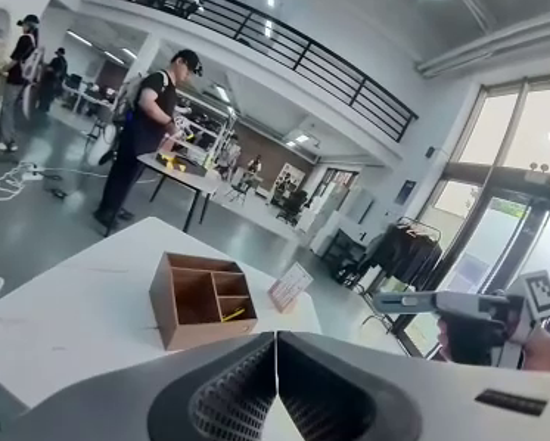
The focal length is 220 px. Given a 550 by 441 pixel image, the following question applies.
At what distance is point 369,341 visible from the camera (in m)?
2.397

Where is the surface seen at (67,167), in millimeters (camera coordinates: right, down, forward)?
(-2716, -713, 2240)

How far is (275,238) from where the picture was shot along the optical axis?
4.396 meters

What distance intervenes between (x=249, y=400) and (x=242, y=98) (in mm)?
5749

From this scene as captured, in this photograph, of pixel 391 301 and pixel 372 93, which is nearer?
pixel 391 301

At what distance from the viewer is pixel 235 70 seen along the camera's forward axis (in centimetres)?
356.3

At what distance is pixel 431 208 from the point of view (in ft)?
11.209

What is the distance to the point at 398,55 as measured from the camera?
3795mm

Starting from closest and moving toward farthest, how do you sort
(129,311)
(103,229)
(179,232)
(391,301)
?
1. (391,301)
2. (129,311)
3. (179,232)
4. (103,229)

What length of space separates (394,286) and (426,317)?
0.936 metres

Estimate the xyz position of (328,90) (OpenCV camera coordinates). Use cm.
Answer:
(101.3, -246.9, 385.2)

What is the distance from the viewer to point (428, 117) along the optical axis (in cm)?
379.9

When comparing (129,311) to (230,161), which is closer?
(129,311)

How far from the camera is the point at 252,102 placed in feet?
16.143

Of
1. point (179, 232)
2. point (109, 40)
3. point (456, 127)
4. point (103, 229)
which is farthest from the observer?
point (109, 40)

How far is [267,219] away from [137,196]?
2.921 m

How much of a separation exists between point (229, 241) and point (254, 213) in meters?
2.034

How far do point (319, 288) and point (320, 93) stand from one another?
3.359 m

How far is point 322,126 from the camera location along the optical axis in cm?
461.4

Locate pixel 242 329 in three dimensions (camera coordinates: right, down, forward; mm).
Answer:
(-70, 239, 454)

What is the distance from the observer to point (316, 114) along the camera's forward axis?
3.895m

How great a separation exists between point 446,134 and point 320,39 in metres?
2.945

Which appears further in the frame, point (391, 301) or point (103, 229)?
point (103, 229)
